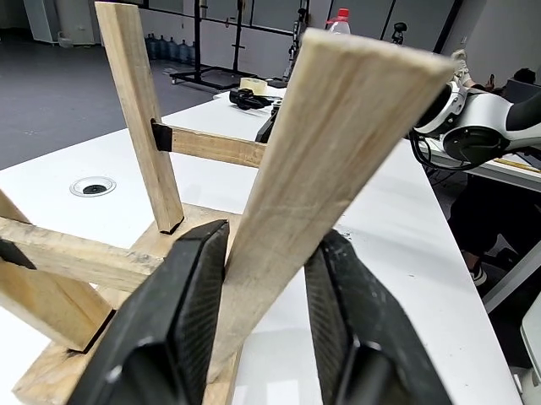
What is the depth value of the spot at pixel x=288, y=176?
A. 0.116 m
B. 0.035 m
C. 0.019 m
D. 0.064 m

D. 0.064 m

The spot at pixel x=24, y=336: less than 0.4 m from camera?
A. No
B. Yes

B. Yes

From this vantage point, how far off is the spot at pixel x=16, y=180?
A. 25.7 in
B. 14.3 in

B. 14.3 in

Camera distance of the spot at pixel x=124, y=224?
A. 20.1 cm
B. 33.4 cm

B. 33.4 cm

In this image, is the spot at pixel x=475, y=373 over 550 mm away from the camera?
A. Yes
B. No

B. No

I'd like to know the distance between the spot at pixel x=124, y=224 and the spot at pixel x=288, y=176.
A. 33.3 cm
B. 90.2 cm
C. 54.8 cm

A. 33.3 cm

